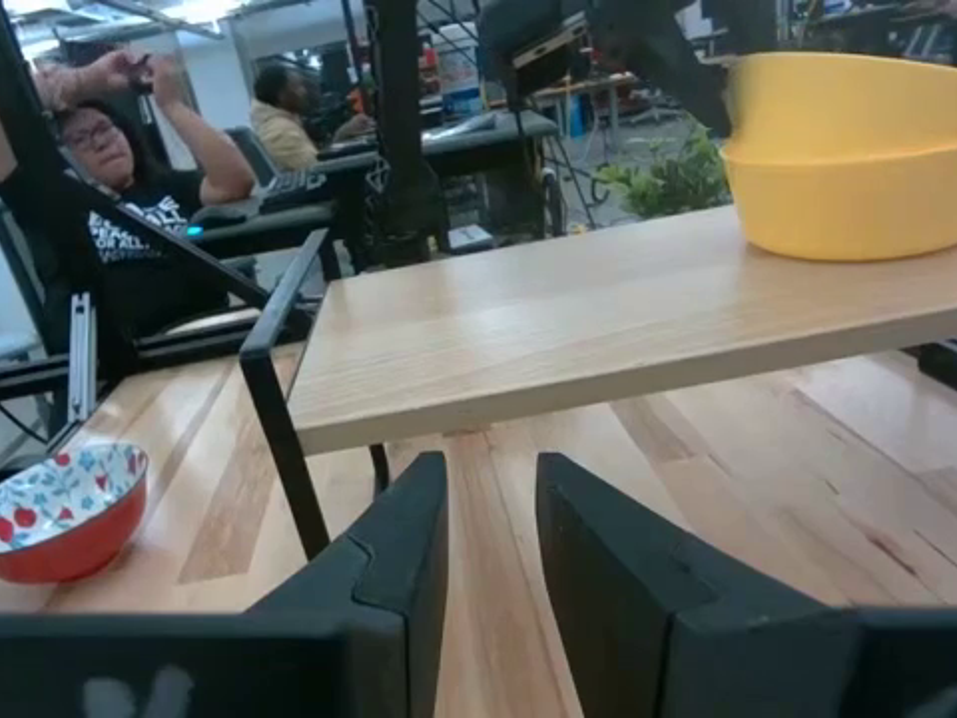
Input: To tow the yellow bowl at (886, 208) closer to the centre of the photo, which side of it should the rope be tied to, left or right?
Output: left
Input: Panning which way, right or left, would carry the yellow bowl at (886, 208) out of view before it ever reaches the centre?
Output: left
